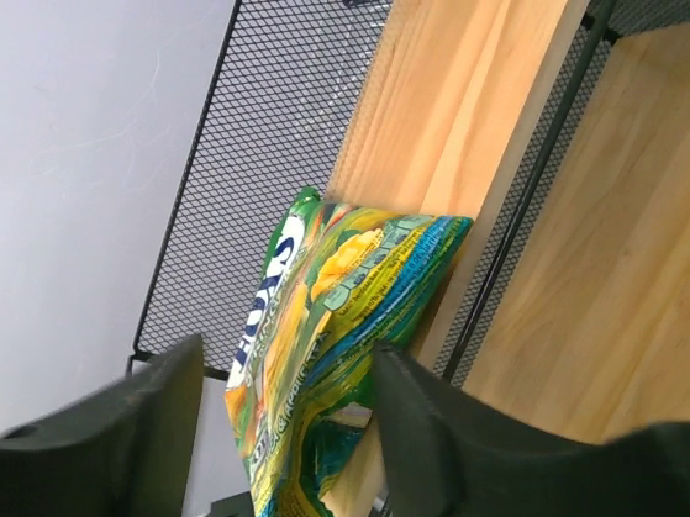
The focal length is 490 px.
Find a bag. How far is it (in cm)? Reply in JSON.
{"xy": [332, 358], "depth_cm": 15.8}
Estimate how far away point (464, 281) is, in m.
0.156
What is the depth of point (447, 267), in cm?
15.8
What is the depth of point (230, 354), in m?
0.306
